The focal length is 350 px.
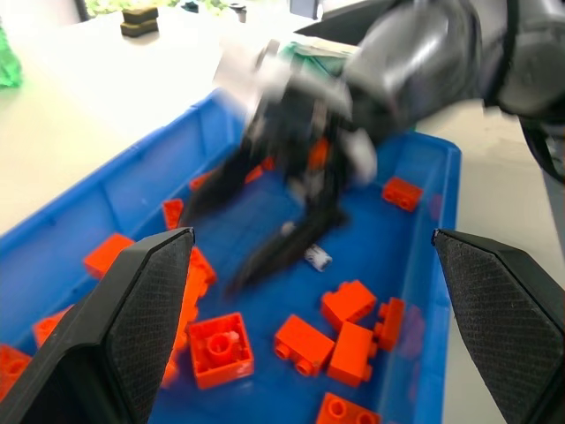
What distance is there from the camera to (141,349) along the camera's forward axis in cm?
6.7

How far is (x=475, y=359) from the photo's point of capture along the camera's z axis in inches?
3.15

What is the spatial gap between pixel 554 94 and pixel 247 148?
0.625 feet

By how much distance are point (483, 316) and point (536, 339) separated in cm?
1.5

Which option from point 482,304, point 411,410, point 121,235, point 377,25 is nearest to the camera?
point 482,304

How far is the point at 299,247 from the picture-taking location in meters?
0.207

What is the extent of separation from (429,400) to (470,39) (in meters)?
0.190

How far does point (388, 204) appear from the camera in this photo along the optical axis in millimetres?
309

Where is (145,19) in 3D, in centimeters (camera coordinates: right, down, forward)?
(-24.9, -36.2, 62.3)

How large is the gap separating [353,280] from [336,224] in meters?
0.051

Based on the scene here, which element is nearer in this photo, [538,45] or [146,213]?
[538,45]

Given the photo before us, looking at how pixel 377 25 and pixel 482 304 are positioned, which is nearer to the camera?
pixel 482 304

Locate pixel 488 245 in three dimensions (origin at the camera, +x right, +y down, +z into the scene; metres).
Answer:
(0.049, 0.007, 0.081)

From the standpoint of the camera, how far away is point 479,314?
78 mm

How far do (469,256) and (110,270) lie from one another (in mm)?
83

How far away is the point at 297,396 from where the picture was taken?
7.43 inches

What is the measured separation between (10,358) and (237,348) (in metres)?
0.119

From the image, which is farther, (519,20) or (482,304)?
(519,20)

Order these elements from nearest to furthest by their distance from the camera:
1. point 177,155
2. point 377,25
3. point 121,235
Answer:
1. point 377,25
2. point 121,235
3. point 177,155

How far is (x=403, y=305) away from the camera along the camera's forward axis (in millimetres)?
219

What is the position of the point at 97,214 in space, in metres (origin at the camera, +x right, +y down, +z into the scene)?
(-0.123, -0.002, 0.229)

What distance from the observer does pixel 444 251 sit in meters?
0.097

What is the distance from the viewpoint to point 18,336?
0.646 feet
